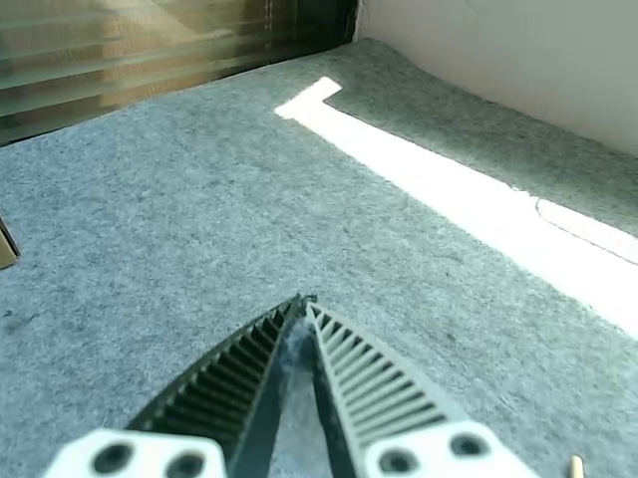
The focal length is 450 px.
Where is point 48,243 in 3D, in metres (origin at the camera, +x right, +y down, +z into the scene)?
(-0.167, 0.003, 0.279)

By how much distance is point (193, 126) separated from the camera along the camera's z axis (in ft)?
1.287

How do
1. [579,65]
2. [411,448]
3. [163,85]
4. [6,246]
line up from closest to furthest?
1. [411,448]
2. [6,246]
3. [579,65]
4. [163,85]

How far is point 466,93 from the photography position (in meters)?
0.482

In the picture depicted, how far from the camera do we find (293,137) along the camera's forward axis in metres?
0.390

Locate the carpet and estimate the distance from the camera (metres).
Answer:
[151,199], 0.316 metres

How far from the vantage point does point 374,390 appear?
3.71 inches

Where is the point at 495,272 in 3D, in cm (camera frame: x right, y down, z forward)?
(11.2, 2.1, 28.5)

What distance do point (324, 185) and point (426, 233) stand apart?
0.280 feet

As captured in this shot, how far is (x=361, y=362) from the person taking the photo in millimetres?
102

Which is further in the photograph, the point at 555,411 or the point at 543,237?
the point at 543,237

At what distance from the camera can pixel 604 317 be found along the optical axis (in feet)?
0.864

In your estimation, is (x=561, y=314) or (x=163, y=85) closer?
(x=561, y=314)

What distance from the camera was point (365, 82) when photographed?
484 millimetres

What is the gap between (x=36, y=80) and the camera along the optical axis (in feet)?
1.284

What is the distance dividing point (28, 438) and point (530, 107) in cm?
48.7

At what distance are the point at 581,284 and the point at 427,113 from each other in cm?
22.8

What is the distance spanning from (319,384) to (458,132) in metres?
0.360
